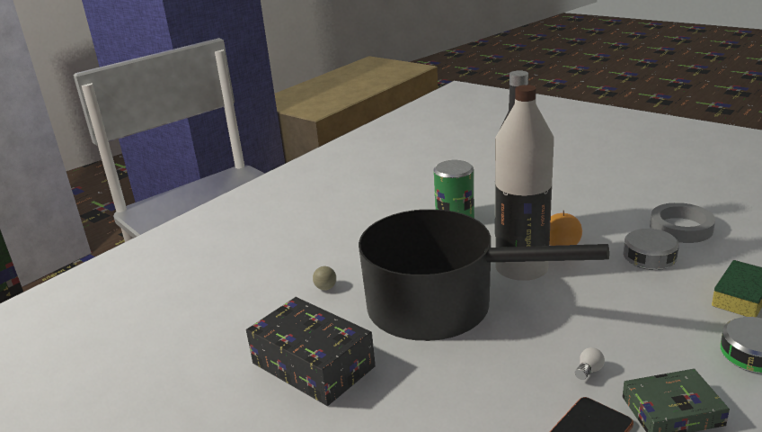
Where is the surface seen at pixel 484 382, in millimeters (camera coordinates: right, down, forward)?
(139, 223, 946)

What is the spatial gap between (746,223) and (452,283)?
62.0 centimetres

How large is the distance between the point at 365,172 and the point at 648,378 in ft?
2.758

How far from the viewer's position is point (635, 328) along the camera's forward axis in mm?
1022

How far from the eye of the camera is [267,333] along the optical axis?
974 mm

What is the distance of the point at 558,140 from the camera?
1.656m

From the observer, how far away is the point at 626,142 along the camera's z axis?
1617mm

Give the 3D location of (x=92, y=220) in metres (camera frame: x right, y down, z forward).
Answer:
(-1.210, 0.021, 2.953)

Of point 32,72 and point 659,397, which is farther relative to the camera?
point 32,72

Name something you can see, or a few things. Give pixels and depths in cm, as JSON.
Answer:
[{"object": "box", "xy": [675, 402], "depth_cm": 84.8}]

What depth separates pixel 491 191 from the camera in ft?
4.754

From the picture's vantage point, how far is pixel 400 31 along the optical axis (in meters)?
4.579

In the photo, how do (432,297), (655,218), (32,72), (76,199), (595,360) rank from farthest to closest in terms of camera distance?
(76,199) > (32,72) > (655,218) > (432,297) > (595,360)

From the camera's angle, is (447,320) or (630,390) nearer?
(630,390)

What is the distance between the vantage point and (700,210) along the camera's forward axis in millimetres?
1266

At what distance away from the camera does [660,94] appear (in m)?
3.789

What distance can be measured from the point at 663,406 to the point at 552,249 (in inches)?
9.79

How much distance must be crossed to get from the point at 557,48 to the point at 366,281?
4.069 metres
